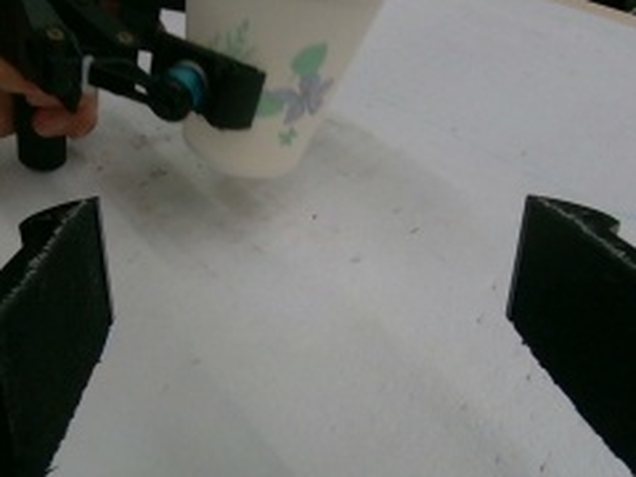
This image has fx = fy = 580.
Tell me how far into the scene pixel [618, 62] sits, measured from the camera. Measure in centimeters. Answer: 38.3 cm
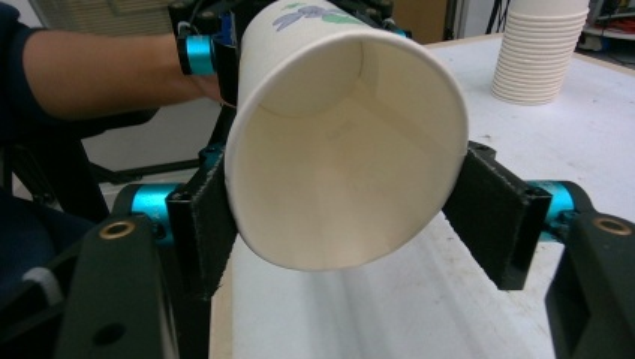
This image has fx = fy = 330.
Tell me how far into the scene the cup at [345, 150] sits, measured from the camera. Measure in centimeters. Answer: 13.2 cm
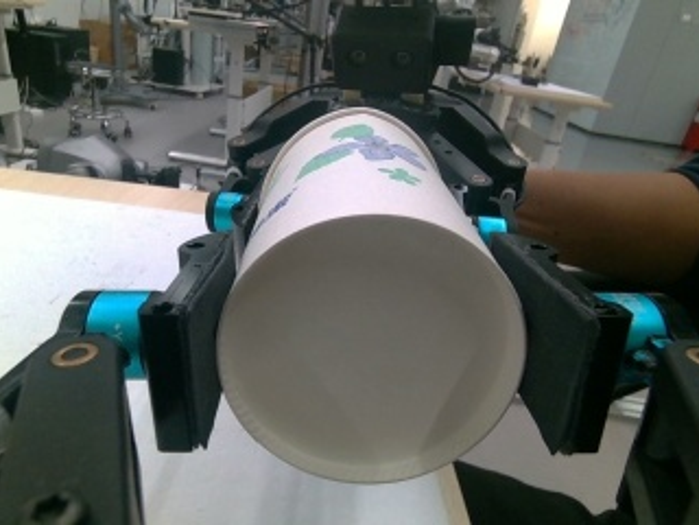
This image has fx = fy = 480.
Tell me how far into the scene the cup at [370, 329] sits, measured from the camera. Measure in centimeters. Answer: 8.0 cm
